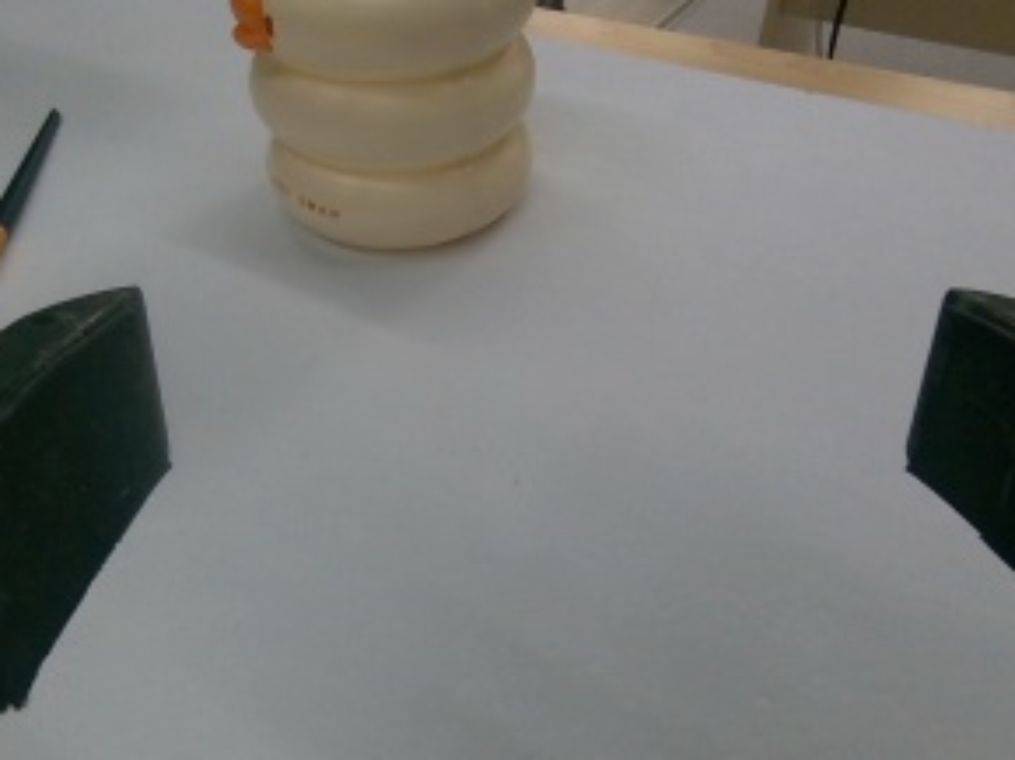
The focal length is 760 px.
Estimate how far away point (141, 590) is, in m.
0.181
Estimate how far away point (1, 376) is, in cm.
6.7
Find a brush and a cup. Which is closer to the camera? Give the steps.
Brush: pixel (8, 204), depth ~ 30.6 cm
Cup: pixel (390, 85), depth ~ 23.9 cm
Comparison: 23.9 < 30.6
Answer: cup
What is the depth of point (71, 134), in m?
0.365
